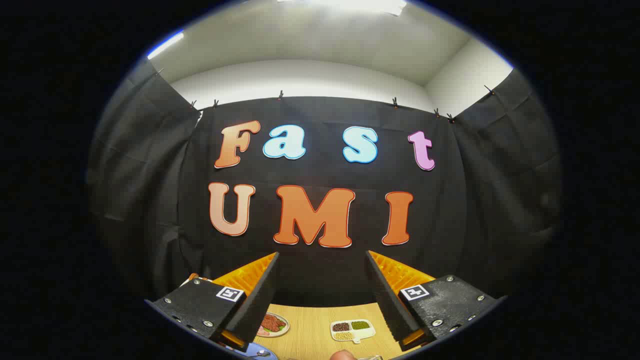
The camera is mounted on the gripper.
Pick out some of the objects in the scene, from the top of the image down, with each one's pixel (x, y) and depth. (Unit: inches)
1. blue letter: [287, 141], 30.9 in
2. pink letter: [421, 143], 32.5 in
3. blue letter: [361, 148], 30.8 in
4. orange letter: [228, 157], 30.2 in
5. orange letter: [218, 191], 28.6 in
6. orange letter: [399, 202], 28.5 in
7. orange letter: [332, 213], 27.7 in

